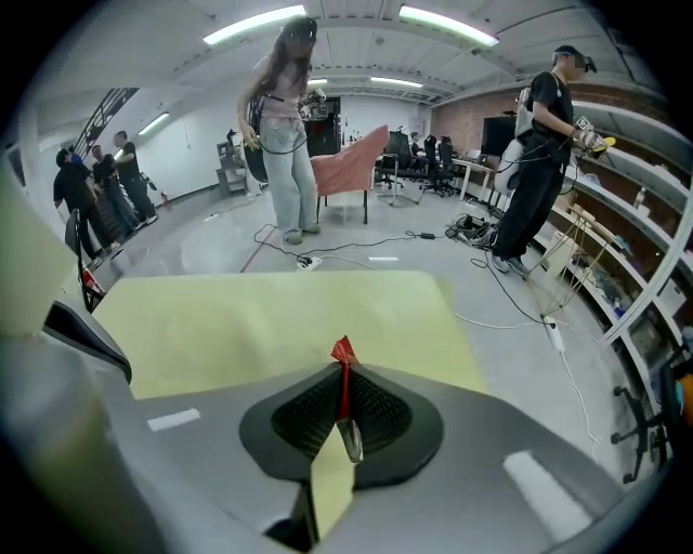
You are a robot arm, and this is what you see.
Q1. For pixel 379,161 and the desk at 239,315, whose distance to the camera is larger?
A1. Pixel 379,161.

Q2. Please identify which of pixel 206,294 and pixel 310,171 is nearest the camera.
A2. Pixel 206,294.

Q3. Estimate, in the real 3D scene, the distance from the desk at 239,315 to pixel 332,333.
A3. Roughly 146 millimeters.

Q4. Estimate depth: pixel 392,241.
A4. Roughly 1253 millimeters.

